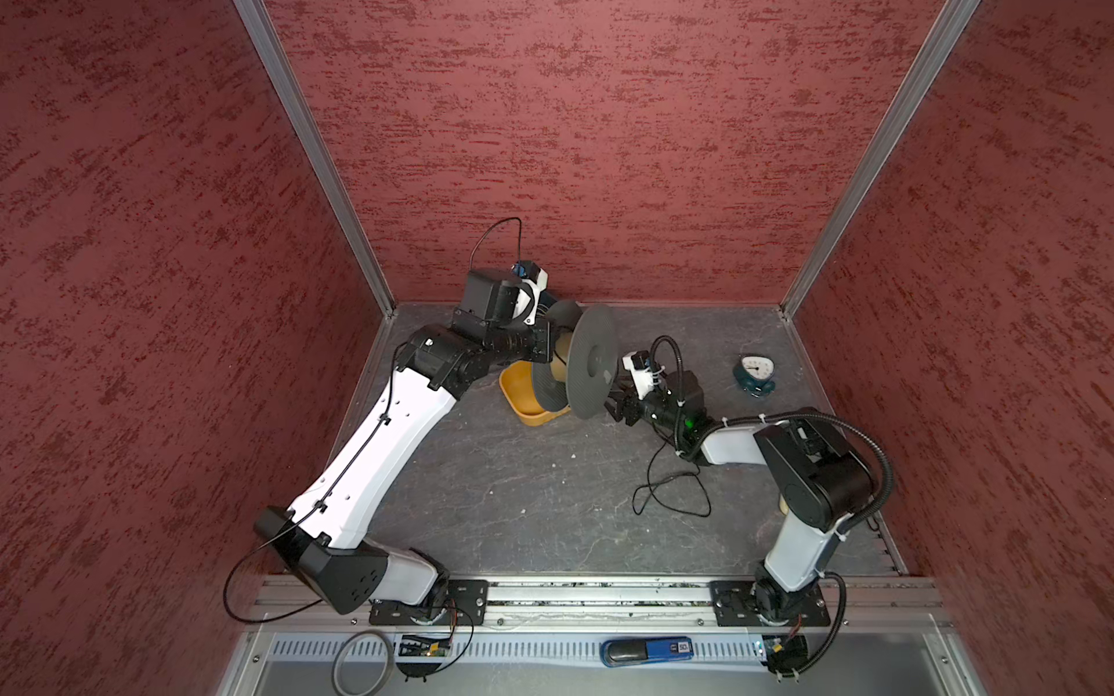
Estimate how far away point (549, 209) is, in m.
1.017
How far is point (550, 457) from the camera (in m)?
0.945
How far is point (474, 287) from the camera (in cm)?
49.9
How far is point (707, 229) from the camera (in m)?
1.068
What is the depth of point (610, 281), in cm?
119.9
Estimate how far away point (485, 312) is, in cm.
50.1
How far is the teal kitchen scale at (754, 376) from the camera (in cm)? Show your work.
Actual size ~ 10.9 cm
Opposite edges: (754, 354), (754, 397)
Size in pixels = 397 - 354 = 43 px
Focal length ~ 420 px
Distance = focal length * actual size / size in pixels = 420 * 10.9 / 43 = 106.5 cm
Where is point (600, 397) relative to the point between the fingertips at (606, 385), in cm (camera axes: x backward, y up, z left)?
3.0, -2.1, 1.5
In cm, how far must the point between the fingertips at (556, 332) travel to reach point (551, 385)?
9.3
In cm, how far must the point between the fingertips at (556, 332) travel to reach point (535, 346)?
10.1
